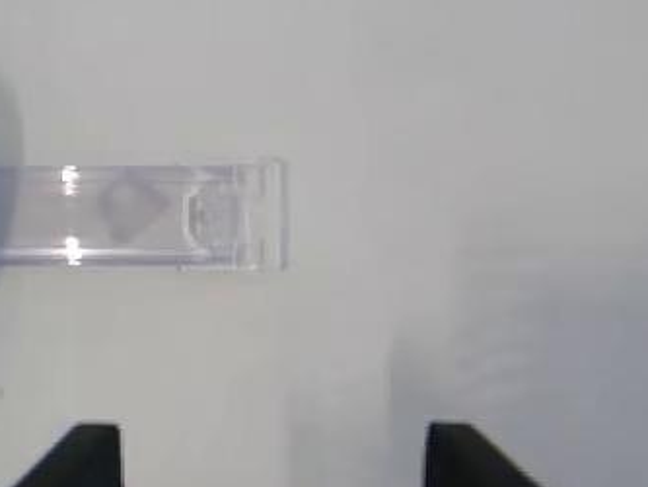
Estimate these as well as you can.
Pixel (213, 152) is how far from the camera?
around 32.3 centimeters
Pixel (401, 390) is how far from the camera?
around 31.1 centimeters
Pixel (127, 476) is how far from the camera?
around 30.8 centimeters
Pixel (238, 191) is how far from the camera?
around 32.1 centimeters
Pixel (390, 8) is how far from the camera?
around 33.0 centimeters
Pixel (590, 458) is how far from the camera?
around 30.8 centimeters
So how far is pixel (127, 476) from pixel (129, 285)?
around 6.3 centimeters
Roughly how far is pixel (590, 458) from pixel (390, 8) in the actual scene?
around 16.3 centimeters
